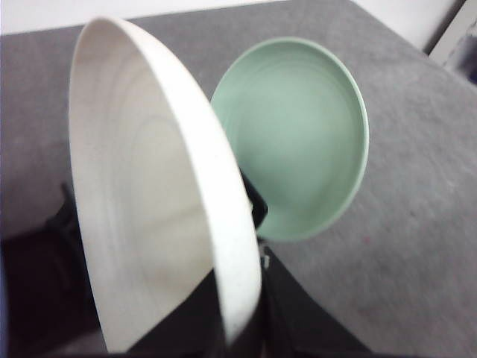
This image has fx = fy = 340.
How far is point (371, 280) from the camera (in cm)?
38.6
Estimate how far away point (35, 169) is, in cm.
38.0
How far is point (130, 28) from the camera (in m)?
0.113
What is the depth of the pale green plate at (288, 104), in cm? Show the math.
True size ≈ 19.3 cm
Opposite edges: (265, 41), (330, 223)
Size in the image = √((330 - 265)² + (223 - 41)²) = 193 px
Depth = focal length × true size / size in the image = 340 × 19.3 / 193 = 34.0 cm
